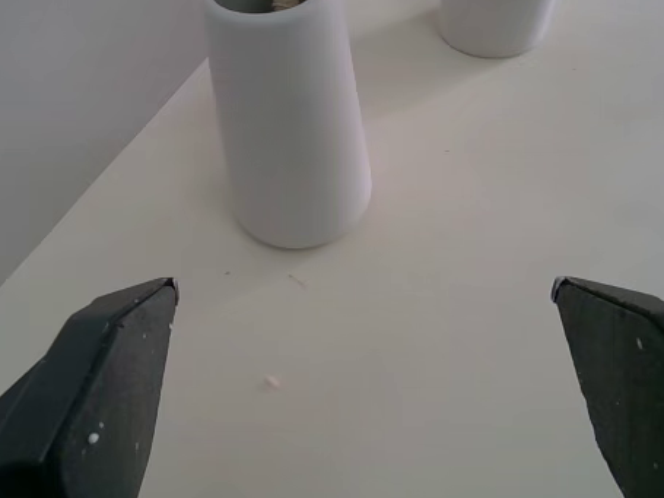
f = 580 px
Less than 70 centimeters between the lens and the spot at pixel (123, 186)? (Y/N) Y
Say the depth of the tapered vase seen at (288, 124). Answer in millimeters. 252 millimeters
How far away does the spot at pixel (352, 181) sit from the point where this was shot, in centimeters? 29.9 centimeters
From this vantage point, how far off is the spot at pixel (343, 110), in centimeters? 26.6 centimeters
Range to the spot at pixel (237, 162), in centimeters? 27.7 centimeters
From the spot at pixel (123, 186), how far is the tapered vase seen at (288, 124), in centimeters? 15.8 centimeters
